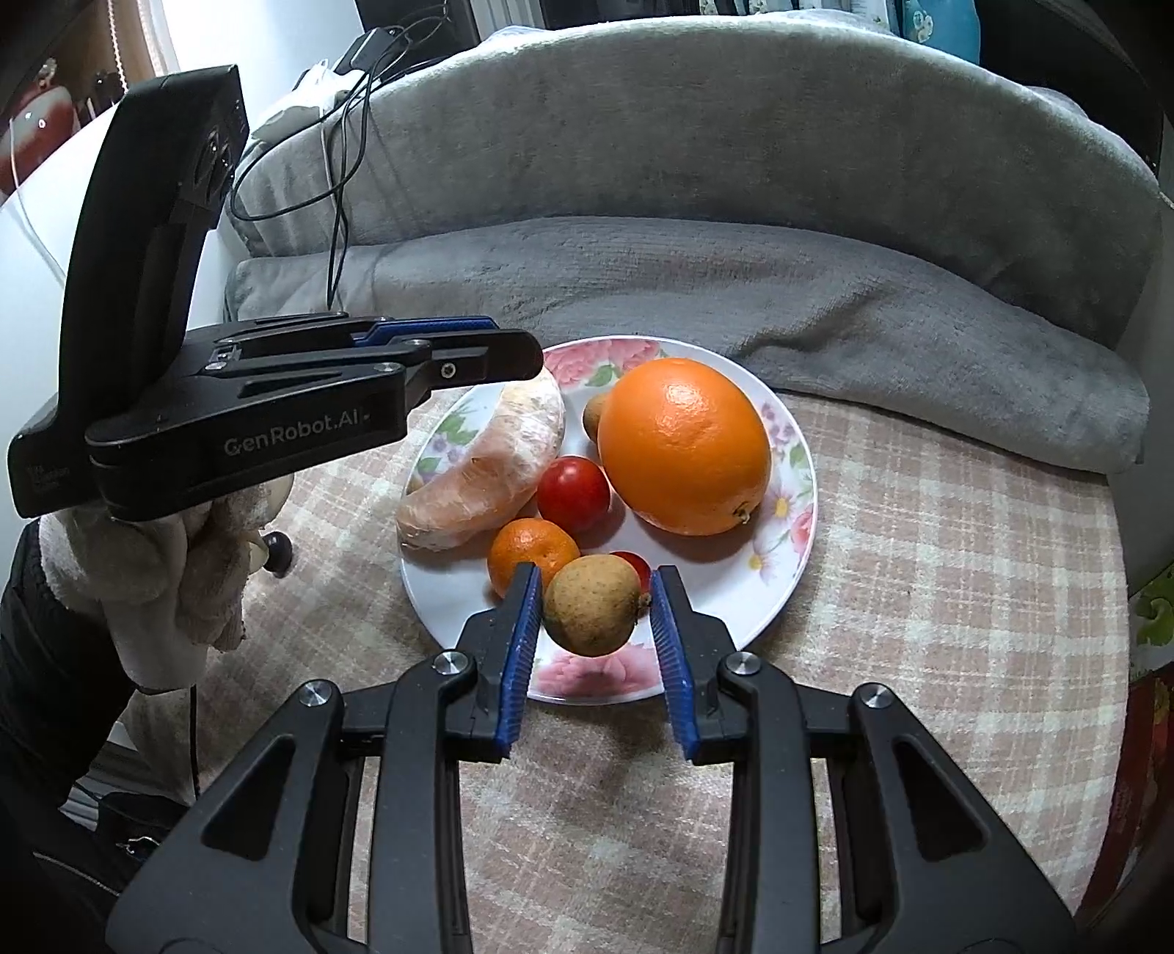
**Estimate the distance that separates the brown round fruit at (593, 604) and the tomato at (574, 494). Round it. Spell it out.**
Seven centimetres

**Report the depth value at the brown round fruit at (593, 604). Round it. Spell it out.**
Eleven centimetres

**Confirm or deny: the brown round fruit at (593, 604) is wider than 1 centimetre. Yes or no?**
Yes

